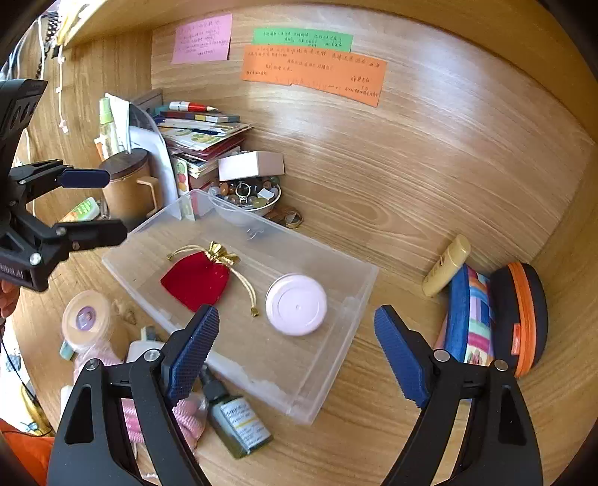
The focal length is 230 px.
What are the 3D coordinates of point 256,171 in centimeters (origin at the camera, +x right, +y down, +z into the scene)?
(-5.1, -9.9, 28.7)

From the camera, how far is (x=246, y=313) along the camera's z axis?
0.832 feet

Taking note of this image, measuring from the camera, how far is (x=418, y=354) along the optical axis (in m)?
0.069

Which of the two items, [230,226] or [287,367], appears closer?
[287,367]

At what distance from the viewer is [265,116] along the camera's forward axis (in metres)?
0.308

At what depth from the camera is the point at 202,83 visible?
30.7 cm

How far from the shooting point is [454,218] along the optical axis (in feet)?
0.869

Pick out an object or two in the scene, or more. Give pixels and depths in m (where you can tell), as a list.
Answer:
- clear plastic bin (316, 376)
- red velvet pouch (196, 279): 0.256 m
- dropper bottle (235, 418): 0.142 m
- round pink case (296, 304): 0.219 m

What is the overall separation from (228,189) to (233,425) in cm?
29.1

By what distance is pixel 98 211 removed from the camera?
31.9 cm

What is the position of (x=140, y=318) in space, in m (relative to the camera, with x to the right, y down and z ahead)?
(-0.186, 0.085, 0.223)

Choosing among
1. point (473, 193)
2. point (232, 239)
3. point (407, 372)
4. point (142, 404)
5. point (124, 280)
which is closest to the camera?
point (142, 404)

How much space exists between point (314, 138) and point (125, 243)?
0.334 m

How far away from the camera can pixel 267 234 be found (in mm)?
272

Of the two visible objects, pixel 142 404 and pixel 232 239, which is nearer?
pixel 142 404

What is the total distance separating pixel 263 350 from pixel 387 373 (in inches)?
5.61

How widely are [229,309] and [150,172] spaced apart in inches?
10.15

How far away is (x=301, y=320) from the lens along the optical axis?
21.7 centimetres
